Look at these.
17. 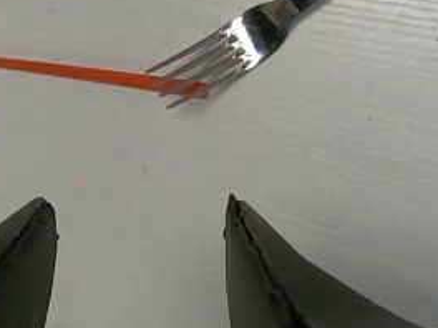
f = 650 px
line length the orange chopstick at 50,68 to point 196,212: 109 mm.
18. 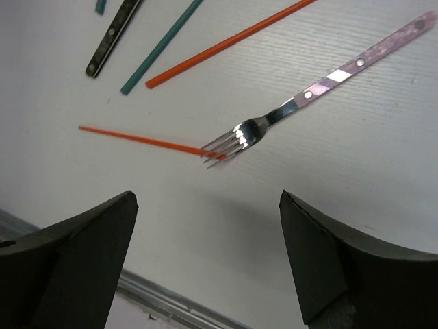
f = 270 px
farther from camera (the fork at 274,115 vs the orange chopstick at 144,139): The orange chopstick.
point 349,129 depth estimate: 232 mm.
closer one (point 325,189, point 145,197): Point 325,189.
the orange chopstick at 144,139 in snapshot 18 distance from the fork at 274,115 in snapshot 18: 144 mm.
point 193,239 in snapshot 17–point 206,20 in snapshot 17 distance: 106 mm.
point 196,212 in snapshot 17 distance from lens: 319 mm.
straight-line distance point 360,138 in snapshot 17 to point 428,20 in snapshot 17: 57 mm.
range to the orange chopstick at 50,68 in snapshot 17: 336 mm.
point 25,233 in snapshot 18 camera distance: 403 mm.
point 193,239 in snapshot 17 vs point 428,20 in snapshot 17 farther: Point 193,239 in snapshot 17.
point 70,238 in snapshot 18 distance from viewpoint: 84 mm.
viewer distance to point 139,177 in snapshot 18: 311 mm.
